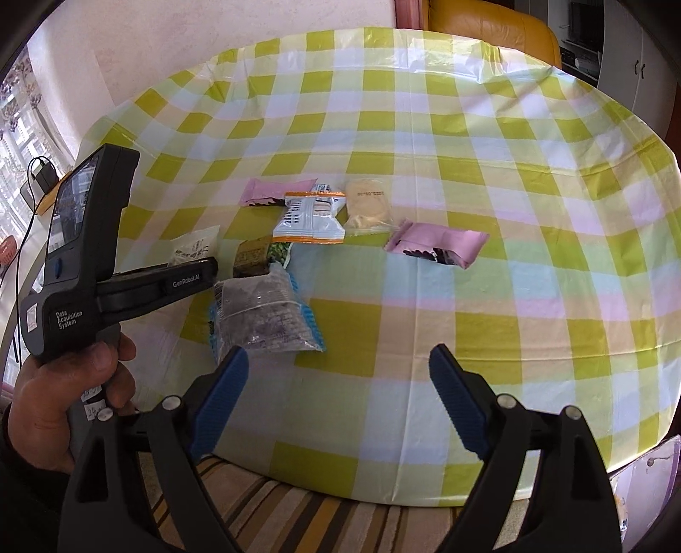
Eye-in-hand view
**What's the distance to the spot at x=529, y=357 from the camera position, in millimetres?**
156 mm

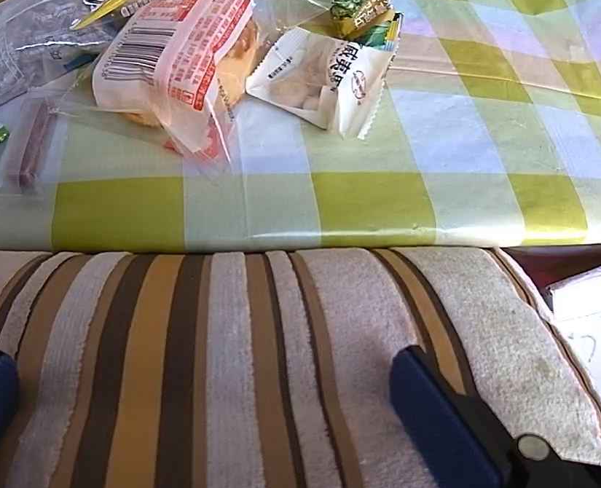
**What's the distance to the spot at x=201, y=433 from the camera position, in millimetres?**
98 mm

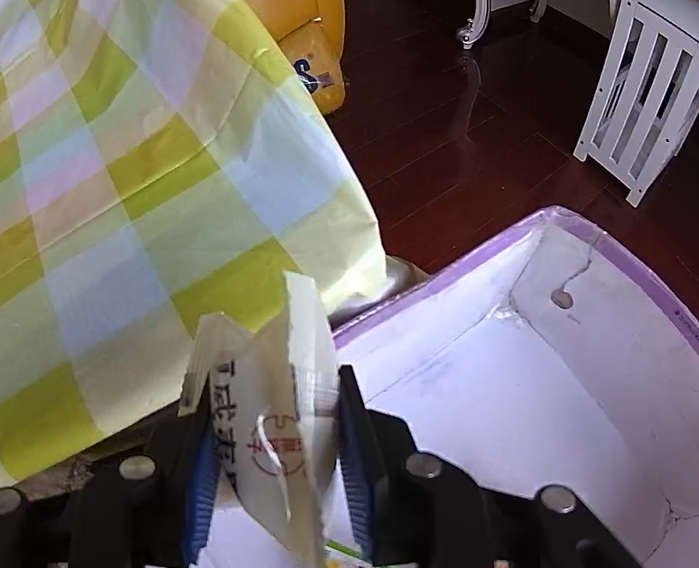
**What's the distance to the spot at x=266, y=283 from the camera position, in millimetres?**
198 mm

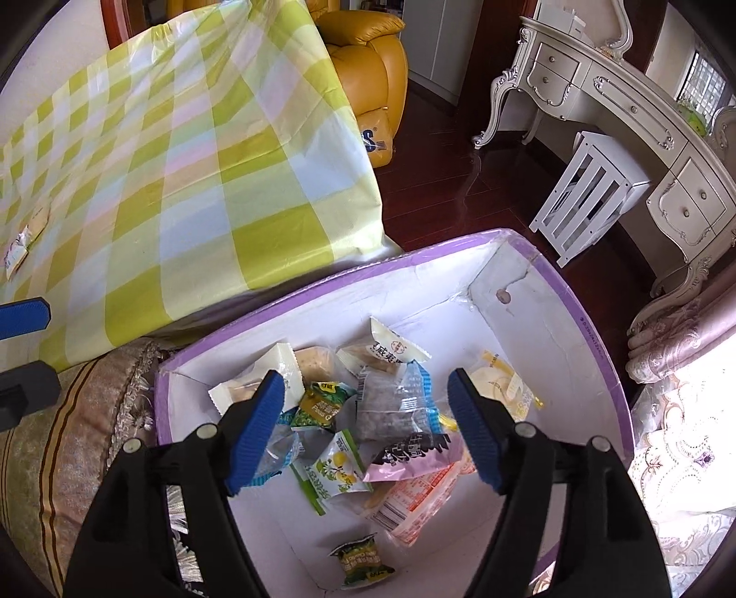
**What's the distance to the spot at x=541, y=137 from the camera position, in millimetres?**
1239 mm

